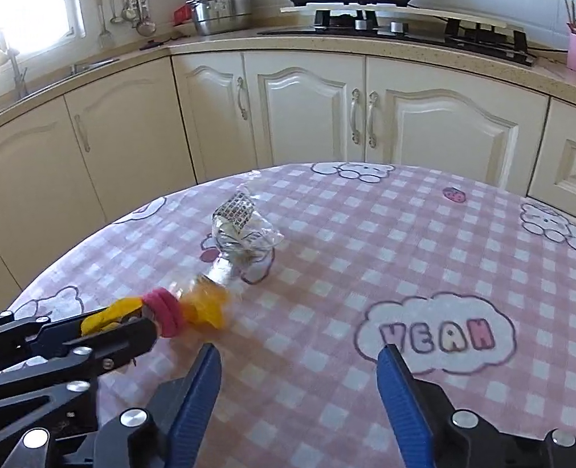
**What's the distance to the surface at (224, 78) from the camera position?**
about 104.2cm

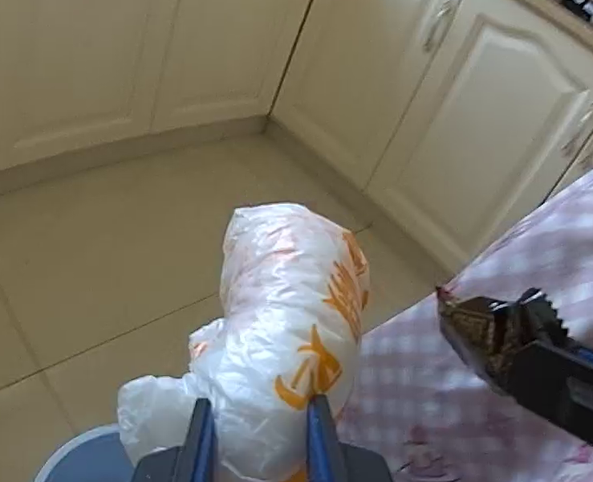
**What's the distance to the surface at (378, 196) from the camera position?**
about 133.9cm

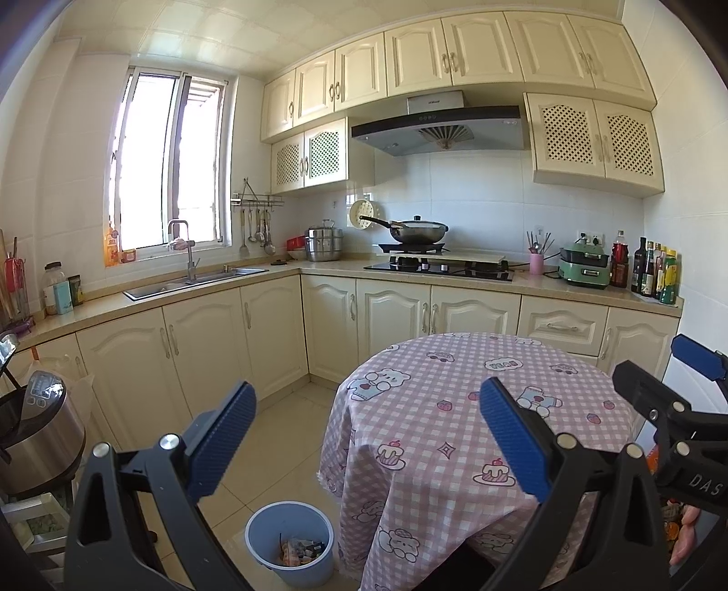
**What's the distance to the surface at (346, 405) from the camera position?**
about 48.8cm

